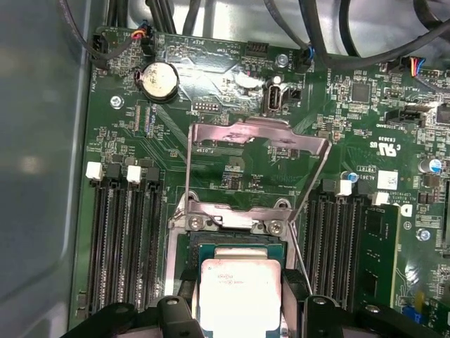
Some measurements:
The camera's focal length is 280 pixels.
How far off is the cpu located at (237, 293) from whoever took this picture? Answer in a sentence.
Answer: The camera is separated from the cpu located at (237, 293) by 0.144 m.
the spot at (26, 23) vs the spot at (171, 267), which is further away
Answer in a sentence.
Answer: Of the spot at (26, 23) and the spot at (171, 267), the camera is farther from the spot at (171, 267).
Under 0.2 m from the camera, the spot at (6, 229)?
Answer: Yes.
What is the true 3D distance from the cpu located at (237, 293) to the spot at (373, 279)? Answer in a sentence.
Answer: The Euclidean distance from the cpu located at (237, 293) to the spot at (373, 279) measures 0.077 m.
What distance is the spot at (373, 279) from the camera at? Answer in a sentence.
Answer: The estimated depth of the spot at (373, 279) from the camera is 0.153 m.
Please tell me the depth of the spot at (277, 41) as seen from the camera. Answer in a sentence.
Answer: The camera is separated from the spot at (277, 41) by 0.182 m.
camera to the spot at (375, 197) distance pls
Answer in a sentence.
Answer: The camera sees the spot at (375, 197) at a depth of 0.154 m.
